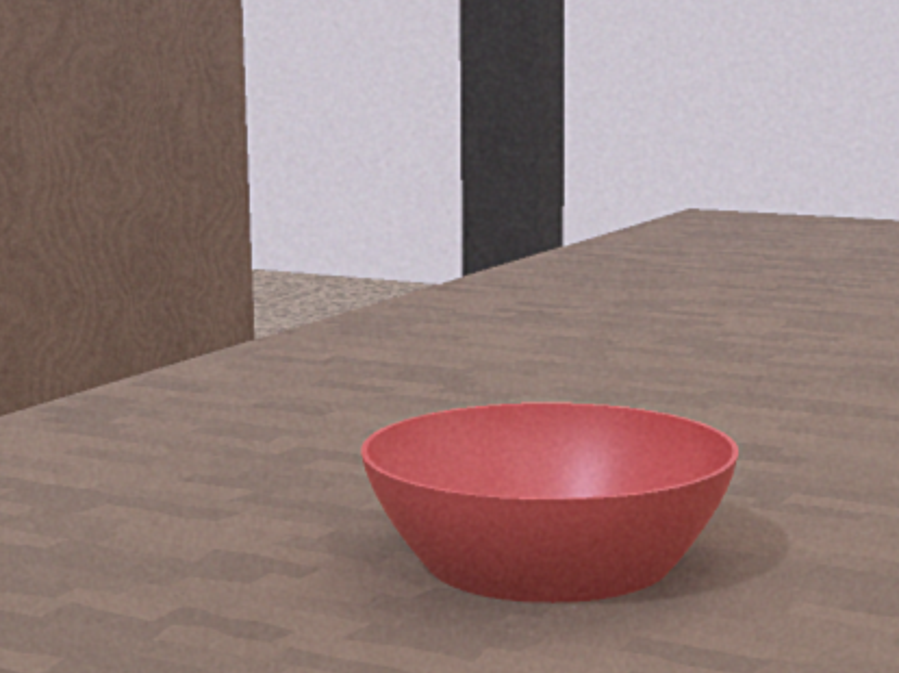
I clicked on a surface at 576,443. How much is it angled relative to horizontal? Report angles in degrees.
65 degrees
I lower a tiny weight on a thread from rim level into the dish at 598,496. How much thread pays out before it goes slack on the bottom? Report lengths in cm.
2 centimetres
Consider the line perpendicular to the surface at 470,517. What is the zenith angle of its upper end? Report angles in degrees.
71 degrees
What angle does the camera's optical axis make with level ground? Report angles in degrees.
11 degrees
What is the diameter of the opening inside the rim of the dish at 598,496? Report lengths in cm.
8 centimetres
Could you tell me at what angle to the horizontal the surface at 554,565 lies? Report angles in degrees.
58 degrees
